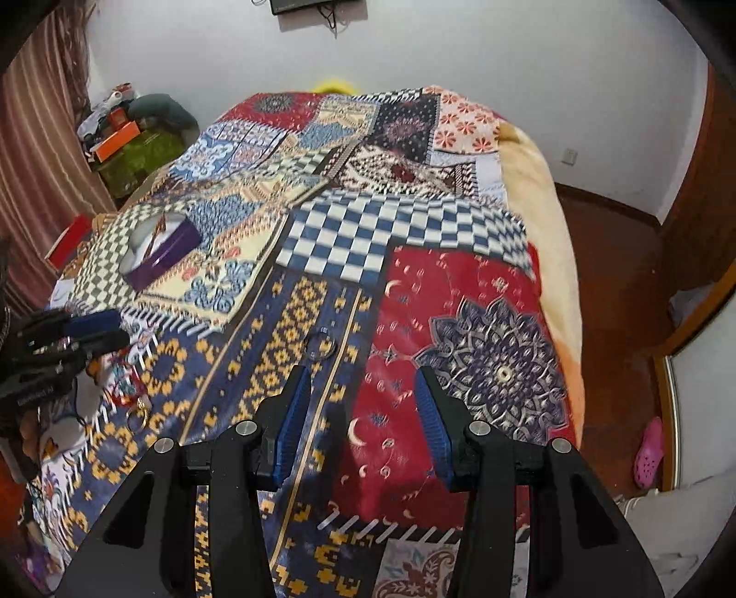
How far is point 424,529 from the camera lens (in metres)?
0.11

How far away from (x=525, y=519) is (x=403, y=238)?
9.17 inches

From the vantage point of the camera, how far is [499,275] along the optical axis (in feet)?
0.71

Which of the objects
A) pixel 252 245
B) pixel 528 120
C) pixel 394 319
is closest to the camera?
pixel 394 319

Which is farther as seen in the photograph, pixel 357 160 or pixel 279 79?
pixel 279 79

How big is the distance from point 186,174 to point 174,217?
0.938ft

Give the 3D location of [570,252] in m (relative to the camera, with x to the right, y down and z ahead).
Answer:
(0.312, -0.076, 0.328)

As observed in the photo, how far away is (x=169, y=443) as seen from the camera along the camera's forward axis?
0.205 ft

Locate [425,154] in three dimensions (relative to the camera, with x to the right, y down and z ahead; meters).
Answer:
(0.126, -0.280, 0.471)

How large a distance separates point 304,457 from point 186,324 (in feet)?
0.41

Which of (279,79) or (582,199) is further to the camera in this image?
(582,199)

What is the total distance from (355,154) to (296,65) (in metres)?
1.15

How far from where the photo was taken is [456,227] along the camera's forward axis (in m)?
0.25

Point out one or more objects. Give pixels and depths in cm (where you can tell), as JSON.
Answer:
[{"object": "patchwork bedspread", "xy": [414, 230], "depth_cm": 24.9}, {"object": "dark ring", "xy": [320, 345]}]

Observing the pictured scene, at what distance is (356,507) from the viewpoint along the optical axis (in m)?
0.12

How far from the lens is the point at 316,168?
1.148 ft

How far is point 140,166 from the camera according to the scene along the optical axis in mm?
1089

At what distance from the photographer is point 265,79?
3.468ft
